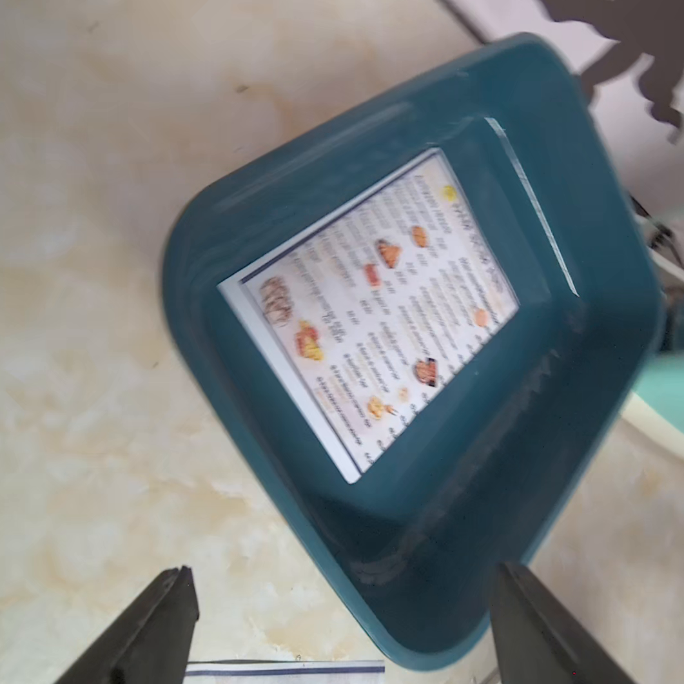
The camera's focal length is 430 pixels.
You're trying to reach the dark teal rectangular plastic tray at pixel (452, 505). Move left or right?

right

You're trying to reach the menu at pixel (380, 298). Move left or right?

right

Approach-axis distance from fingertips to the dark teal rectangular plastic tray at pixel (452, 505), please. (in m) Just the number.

0.162

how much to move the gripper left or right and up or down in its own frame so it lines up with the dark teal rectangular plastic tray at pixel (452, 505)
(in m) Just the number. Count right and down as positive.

(0.080, 0.140)

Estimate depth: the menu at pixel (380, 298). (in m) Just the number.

0.300

